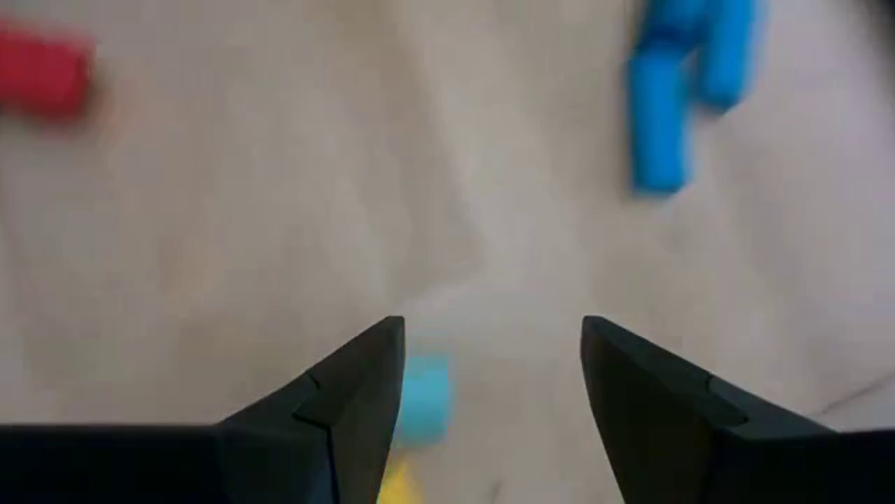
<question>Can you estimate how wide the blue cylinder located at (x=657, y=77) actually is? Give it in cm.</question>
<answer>3 centimetres</answer>
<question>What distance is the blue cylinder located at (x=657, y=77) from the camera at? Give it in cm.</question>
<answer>24 centimetres</answer>
